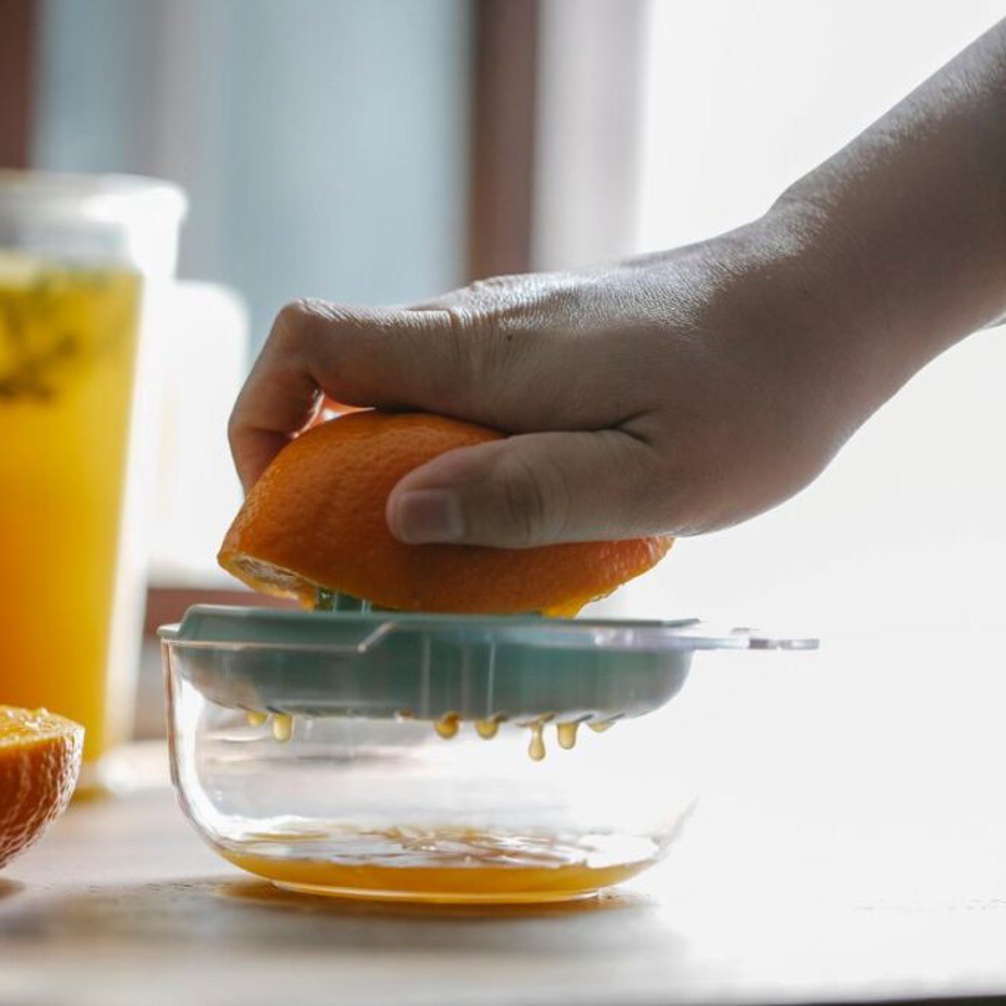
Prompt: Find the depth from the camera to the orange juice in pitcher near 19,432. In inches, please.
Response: Somewhere near 27.9 in.

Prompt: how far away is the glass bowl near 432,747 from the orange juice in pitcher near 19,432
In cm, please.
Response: approx 20.4 cm

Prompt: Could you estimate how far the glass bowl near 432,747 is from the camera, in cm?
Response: I'd say 54.2 cm.

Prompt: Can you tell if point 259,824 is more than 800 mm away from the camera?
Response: No

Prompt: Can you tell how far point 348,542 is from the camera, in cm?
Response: 51.6 cm.

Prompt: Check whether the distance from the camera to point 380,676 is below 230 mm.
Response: No

